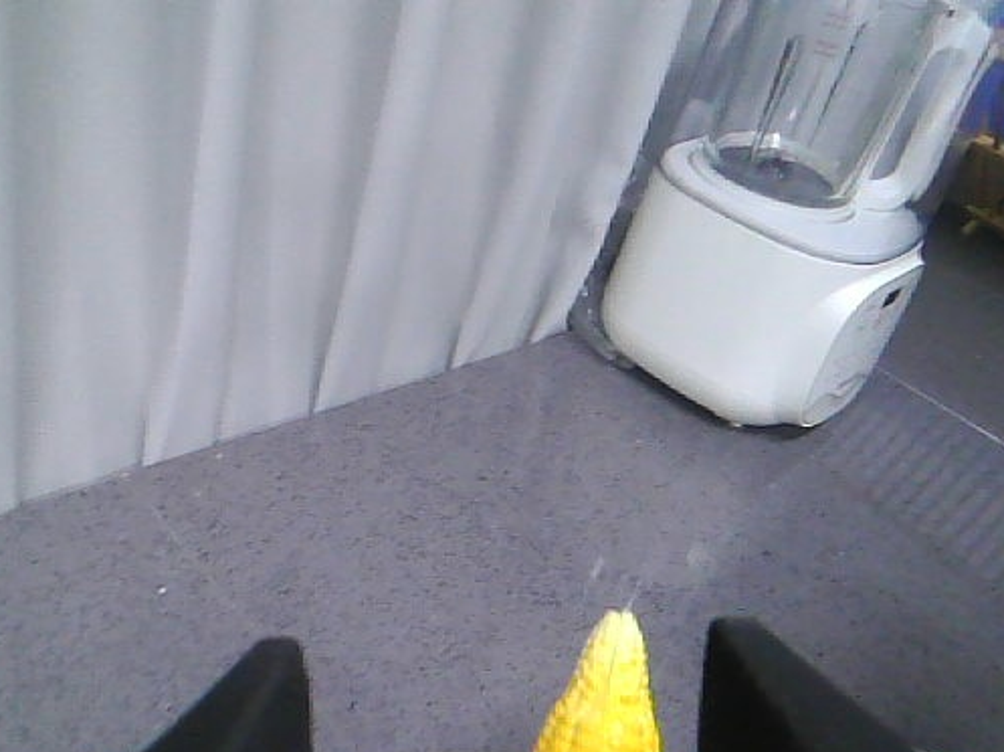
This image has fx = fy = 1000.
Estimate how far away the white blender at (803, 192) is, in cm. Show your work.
Real size ≈ 20.0 cm
Edge pixels: (681, 143), (921, 240)
Apparent size = √((921 - 681)² + (240 - 143)²) = 259 px
Depth = focal length × real size / apparent size = 1000 × 20.0 / 259 = 77.2 cm
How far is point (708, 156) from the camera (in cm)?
78.5
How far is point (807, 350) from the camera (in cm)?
74.5
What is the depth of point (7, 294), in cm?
48.6
